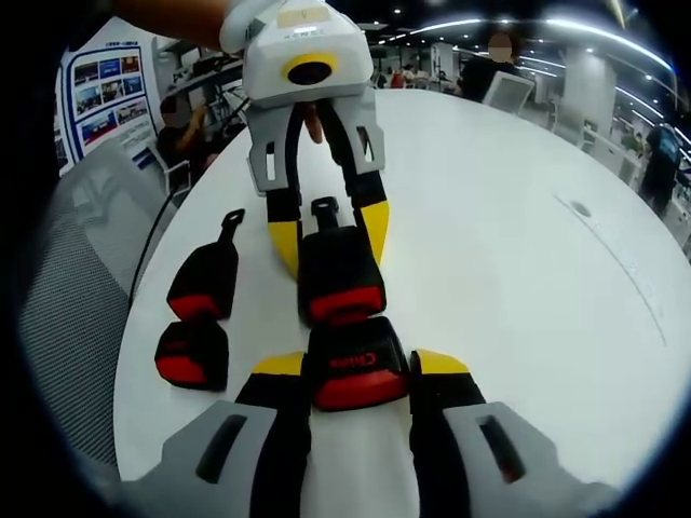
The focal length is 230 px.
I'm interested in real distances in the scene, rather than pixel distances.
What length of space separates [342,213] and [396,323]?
135 millimetres

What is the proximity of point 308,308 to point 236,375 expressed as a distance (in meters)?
0.071

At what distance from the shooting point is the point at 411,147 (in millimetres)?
371

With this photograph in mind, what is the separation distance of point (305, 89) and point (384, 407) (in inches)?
7.37

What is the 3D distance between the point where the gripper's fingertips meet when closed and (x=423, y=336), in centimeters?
4.4

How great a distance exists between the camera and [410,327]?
0.142 meters

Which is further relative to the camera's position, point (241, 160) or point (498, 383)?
point (241, 160)

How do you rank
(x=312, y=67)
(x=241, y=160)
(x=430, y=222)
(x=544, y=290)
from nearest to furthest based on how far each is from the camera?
(x=312, y=67)
(x=544, y=290)
(x=430, y=222)
(x=241, y=160)

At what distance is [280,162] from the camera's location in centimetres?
14.7

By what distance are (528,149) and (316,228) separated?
564 mm

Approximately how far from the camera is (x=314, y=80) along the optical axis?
0.322 ft

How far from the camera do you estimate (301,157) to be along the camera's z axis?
1.239ft

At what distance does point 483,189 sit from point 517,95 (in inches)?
52.64

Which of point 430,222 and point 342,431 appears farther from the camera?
point 430,222

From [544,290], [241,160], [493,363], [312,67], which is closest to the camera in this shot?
[312,67]

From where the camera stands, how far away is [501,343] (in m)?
0.122

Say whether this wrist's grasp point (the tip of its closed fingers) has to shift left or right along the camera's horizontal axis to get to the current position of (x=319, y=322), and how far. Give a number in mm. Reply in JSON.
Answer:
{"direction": "left", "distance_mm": 25}

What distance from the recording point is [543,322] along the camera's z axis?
12.5 centimetres

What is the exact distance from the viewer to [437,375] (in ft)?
0.267

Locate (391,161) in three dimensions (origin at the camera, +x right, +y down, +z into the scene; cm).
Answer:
(6.0, -14.3, 32.7)

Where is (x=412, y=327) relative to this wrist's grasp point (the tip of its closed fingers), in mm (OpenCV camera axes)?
(36, -13, 17)

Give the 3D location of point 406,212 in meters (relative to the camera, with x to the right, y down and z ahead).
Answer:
(0.056, -0.044, 0.231)

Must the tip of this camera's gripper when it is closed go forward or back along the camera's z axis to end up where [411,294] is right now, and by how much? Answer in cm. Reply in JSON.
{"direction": "forward", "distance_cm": 3.5}

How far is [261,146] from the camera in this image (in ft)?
0.463

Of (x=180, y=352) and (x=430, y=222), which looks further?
(x=430, y=222)

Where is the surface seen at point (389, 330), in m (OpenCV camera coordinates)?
(0.020, 0.041, 0.116)

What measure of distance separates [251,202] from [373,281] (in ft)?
0.727
